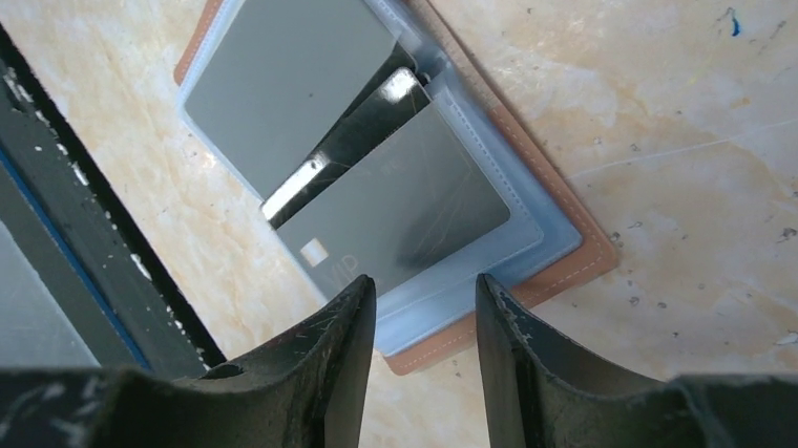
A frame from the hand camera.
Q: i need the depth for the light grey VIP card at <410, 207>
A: about 14.9 centimetres
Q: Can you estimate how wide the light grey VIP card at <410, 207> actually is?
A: about 4.2 centimetres
